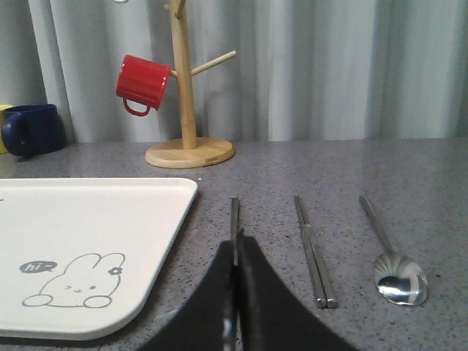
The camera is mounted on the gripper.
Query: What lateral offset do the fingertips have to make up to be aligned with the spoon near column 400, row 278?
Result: 12.6 centimeters to the right, more or less.
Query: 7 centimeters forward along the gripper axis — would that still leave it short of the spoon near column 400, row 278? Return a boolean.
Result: True
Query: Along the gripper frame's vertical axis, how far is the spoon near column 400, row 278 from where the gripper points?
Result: The gripper should go 10.7 centimeters down.
